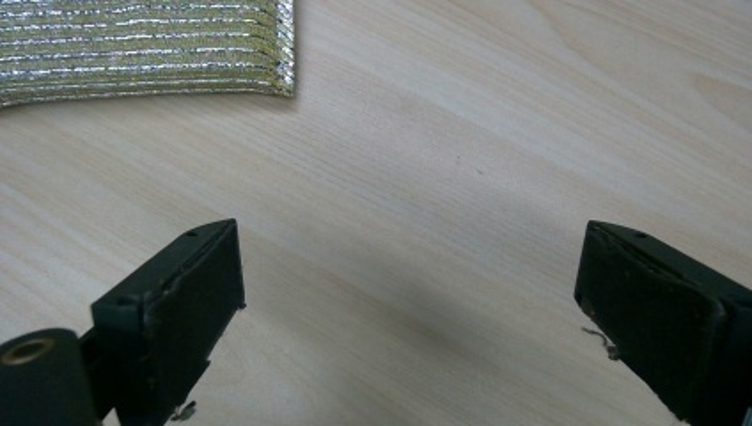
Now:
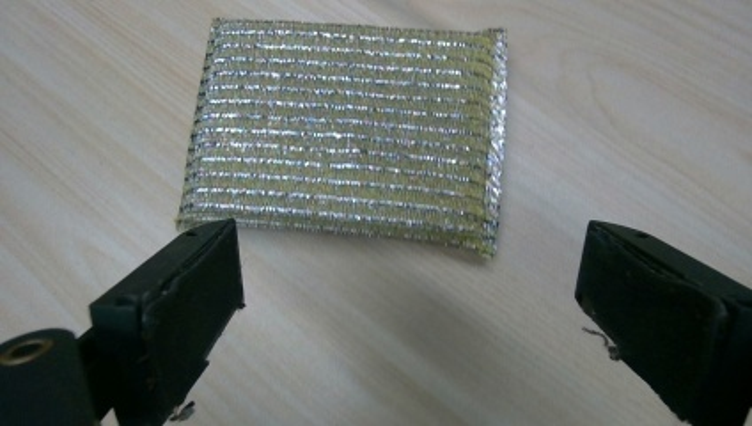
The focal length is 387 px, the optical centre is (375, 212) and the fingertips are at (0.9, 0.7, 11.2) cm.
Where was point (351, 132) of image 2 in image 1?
out of view
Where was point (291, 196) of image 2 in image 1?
[79, 56]
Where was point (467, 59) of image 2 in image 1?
out of view
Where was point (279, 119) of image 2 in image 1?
out of view
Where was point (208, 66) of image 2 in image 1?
out of view
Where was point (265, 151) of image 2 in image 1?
[48, 18]
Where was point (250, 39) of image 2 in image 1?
out of view
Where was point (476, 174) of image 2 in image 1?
[262, 17]
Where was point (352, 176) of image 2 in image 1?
[139, 30]
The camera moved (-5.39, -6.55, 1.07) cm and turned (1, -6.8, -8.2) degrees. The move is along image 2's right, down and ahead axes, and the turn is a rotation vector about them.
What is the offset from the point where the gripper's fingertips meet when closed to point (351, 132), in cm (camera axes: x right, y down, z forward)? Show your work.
Same point in image 1: out of view, so can't triangulate
Depth ≈ 15.6 cm
Right of the camera = (x - centre x) · depth / focal length = (351 - 375) · 15.6 / 387 = -1.0 cm
Down from the camera = (y - centre y) · depth / focal length = (132 - 212) · 15.6 / 387 = -3.2 cm
From the fingertips = (right, down, depth) - fingertips = (-1.0, -3.2, 15.6) - (0.9, 0.7, 11.2) = (-1.9, -3.9, 4.4) cm
Between the fingers? no
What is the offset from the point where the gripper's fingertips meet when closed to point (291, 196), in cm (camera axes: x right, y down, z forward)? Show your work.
Same point in image 1: (79, 56)
Lens distortion: small
With the camera's turn undone = (79, 56) rotated by (-1, 6.8, 8.2) degrees = (170, 41)
Parallax in y = 41 - 196 = -155 px
Pixels from centre = 41 - 212 = -171 px
Depth = (focal length · move down - pixels from centre · move ahead) / parallax = (387 · (-6.55) - (-171) · 1.07) / (-155) = (-2534.85 - (-182.97)) / (-155) = -2351.88 / (-155) = 15.2 cm
Right of the camera = (x - centre x) · depth / focal length = (291 - 375) · 15.2 / 387 = -3.3 cm
Down from the camera = (y - centre y) · depth / focal length = (196 - 212) · 15.2 / 387 = -0.6 cm
From the fingertips = (right, down, depth) - fingertips = (-3.3, -0.6, 15.2) - (0.9, 0.7, 11.2) = (-4.2, -1.3, 4.0) cm
Between the fingers? no
